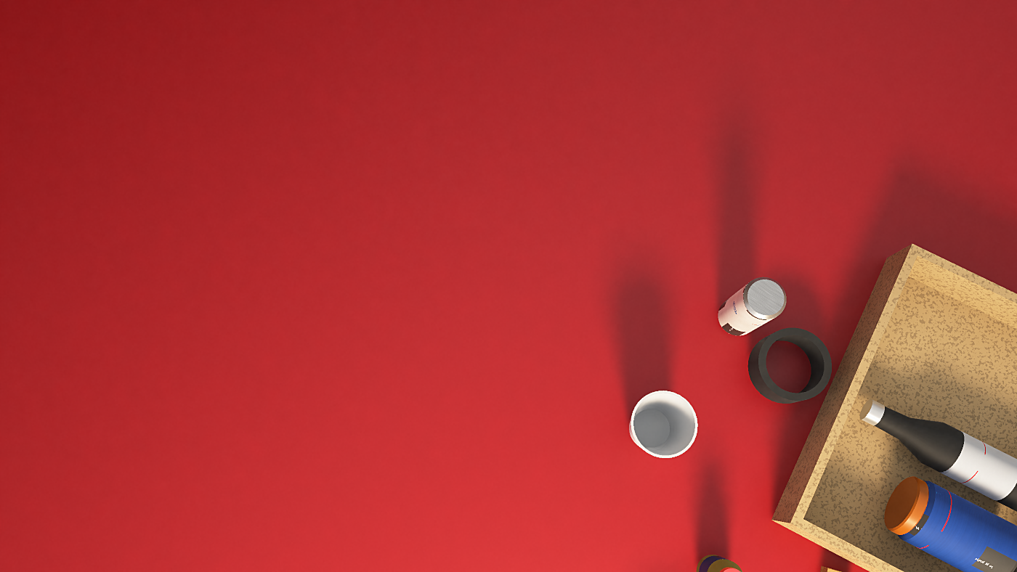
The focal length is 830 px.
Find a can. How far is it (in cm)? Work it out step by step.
Pixel: (752, 306)
Endpoints: (741, 288), (762, 324)
Size in pixels = sqrt((762 - 741)**2 + (324 - 288)**2) = 42 px
True size ~ 5.0 cm
Depth = focal length * true size / size in pixels = 830 * 5.0 / 42 = 98.8 cm
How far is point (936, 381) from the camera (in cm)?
112.5
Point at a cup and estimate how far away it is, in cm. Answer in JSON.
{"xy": [663, 424], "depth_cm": 111.1}
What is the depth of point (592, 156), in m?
1.198
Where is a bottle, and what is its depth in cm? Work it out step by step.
Pixel: (950, 452)
Endpoints: (934, 469), (955, 428)
Size in pixels = sqrt((955 - 934)**2 + (469 - 428)**2) = 46 px
True size ~ 5.8 cm
Depth = focal length * true size / size in pixels = 830 * 5.8 / 46 = 104.7 cm
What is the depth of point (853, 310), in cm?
114.9
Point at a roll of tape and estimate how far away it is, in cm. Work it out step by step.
Pixel: (813, 353)
Endpoints: (753, 385), (826, 348)
Size in pixels = sqrt((826 - 753)**2 + (385 - 348)**2) = 82 px
True size ~ 10.5 cm
Depth = focal length * true size / size in pixels = 830 * 10.5 / 82 = 106.3 cm
